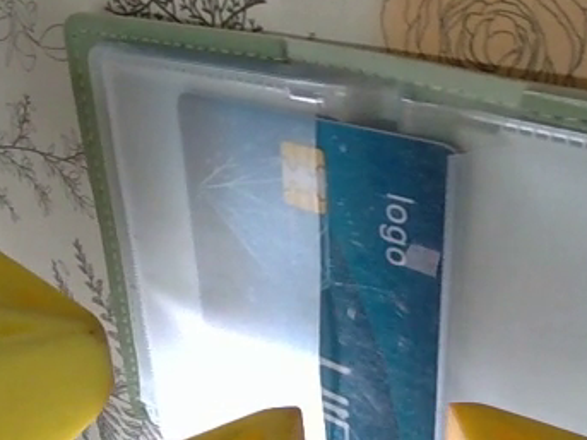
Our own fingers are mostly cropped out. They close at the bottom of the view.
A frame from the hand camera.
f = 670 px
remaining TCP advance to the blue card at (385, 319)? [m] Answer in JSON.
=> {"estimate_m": 0.021}
